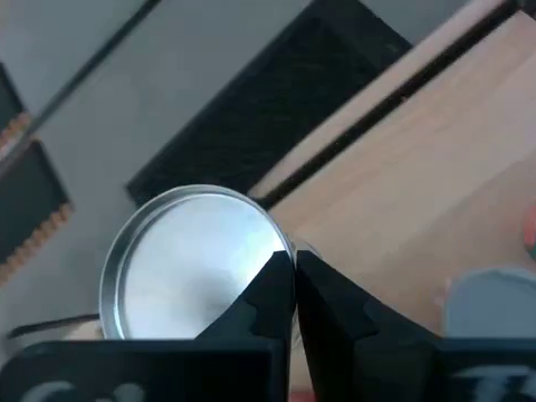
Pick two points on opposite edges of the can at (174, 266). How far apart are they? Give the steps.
Actual size ≈ 7.0 cm
Endpoints: (101, 318), (260, 207)
Apparent size = √((260 - 101)² + (318 - 207)²) = 194 px
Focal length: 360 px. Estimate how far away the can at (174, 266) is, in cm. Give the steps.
Distance from the camera = focal length × actual size / apparent size = 360 × 7.0 / 194 = 13.0 cm
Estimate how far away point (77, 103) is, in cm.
172.1
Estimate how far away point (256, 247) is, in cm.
12.0
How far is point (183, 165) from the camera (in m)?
0.737
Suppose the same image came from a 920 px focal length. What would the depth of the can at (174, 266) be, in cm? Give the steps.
Distance from the camera = focal length × actual size / apparent size = 920 × 7.0 / 194 = 33.2 cm
